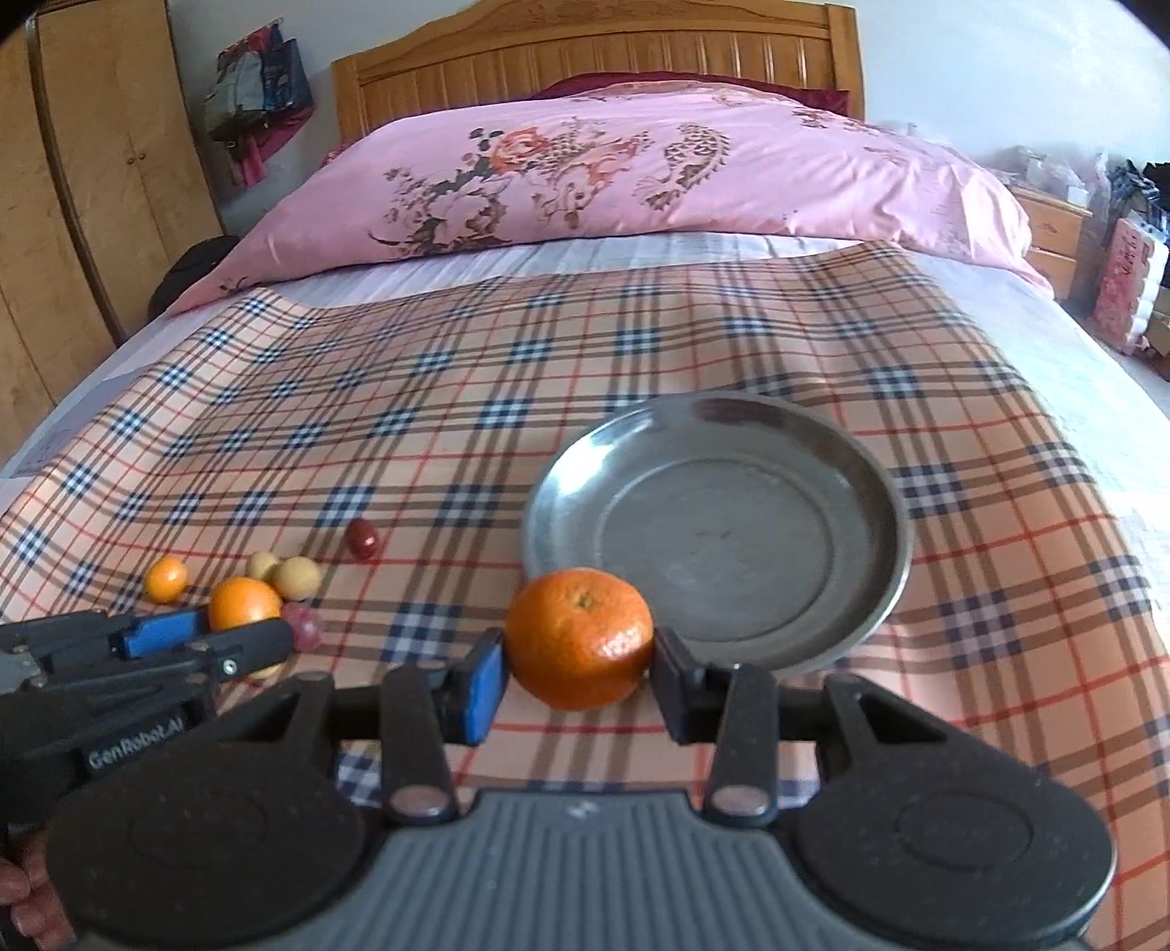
Operator: Once the picture is given a quarter turn to the left, is the dimpled tangerine @ column 580, row 638 positioned higher or lower than the dark red fruit @ column 363, row 540?
[A] lower
[B] higher
Robot: B
Operator: A point one quarter of the way from the dark red fruit @ column 363, row 540 toward the dimpled tangerine @ column 580, row 638 lies on which side of the dark red fruit @ column 363, row 540, left or right?
[A] left
[B] right
Robot: B
Operator: If two balls were rolled at equal speed straight from the camera, one to the dimpled tangerine @ column 580, row 638 and one to the dark red fruit @ column 363, row 540, which object would be hit first, the dimpled tangerine @ column 580, row 638 or the dark red fruit @ column 363, row 540?
[A] the dimpled tangerine
[B] the dark red fruit
Robot: A
